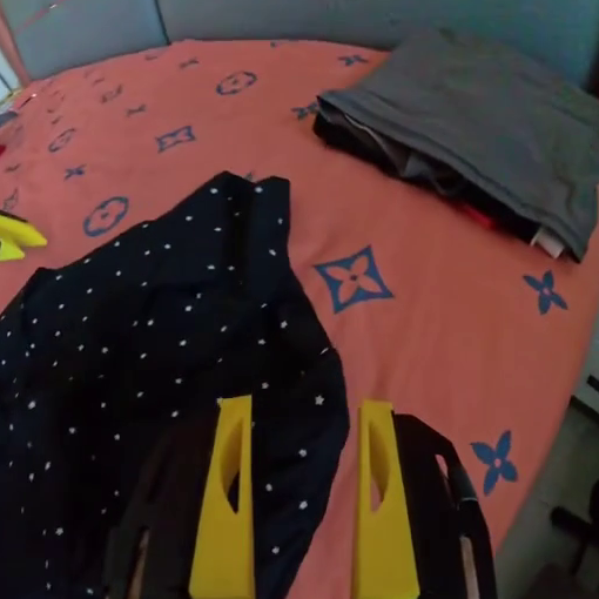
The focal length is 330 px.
Query: Less than 21 centimetres between the lens and the spot at column 165, row 167?
Result: no
Query: Is the spot at column 337, row 372 nearer the camera than the spot at column 267, row 331, or is it the reverse?
Result: the spot at column 337, row 372
Query: Is the spot at column 529, row 390 nearer to the camera than the spot at column 172, row 276, or the other way round?
Result: the spot at column 529, row 390
Query: what depth is the spot at column 531, row 203 at
Result: about 28.6 centimetres
Query: How far apart are the spot at column 145, row 169 and the spot at column 337, row 372 in real space, point to point?
Result: about 42.6 centimetres
Query: How far back from the lens is the spot at column 145, row 169?
Result: about 45.9 centimetres
